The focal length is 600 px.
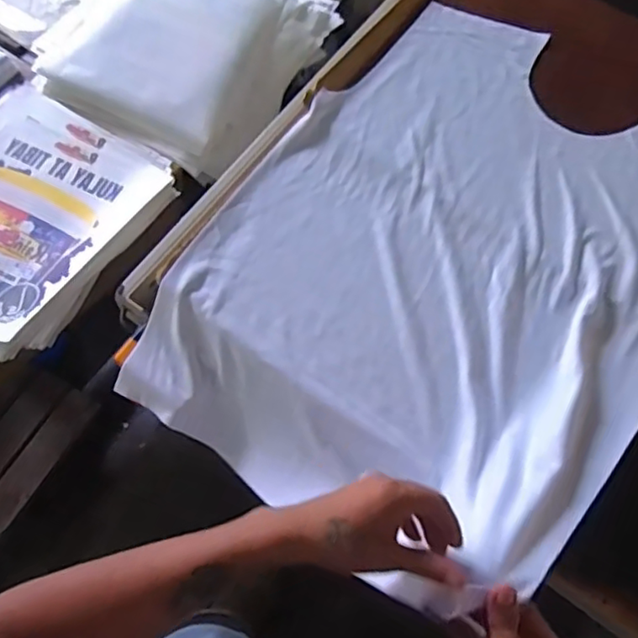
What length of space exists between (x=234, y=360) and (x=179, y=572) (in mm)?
297

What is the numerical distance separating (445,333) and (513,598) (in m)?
0.32

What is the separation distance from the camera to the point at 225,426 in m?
0.69

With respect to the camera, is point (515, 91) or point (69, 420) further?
point (69, 420)

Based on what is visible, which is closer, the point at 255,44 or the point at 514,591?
the point at 514,591

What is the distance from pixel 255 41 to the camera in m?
1.12

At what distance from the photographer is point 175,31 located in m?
1.11

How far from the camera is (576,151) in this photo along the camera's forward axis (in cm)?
82.3

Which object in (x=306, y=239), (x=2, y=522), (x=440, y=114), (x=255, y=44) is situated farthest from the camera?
(x=2, y=522)

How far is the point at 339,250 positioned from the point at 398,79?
11.23 inches

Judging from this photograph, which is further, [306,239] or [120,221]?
[120,221]

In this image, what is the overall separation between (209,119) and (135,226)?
25.3cm

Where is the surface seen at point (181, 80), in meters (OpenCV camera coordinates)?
(-0.254, -0.423, 1.077)

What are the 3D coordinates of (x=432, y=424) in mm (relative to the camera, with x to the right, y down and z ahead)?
(117, 116, 659)

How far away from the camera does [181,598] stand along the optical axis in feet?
1.38

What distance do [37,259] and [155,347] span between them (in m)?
0.33

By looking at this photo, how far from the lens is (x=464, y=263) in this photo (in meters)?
0.75

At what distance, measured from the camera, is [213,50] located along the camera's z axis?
1.10m

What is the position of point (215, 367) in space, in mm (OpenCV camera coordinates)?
(-125, 59, 689)

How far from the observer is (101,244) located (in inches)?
35.46

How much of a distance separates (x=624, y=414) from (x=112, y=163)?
0.82 metres

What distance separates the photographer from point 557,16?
0.91m

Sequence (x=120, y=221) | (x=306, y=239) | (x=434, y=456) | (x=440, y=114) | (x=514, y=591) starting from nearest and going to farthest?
1. (x=514, y=591)
2. (x=434, y=456)
3. (x=306, y=239)
4. (x=440, y=114)
5. (x=120, y=221)
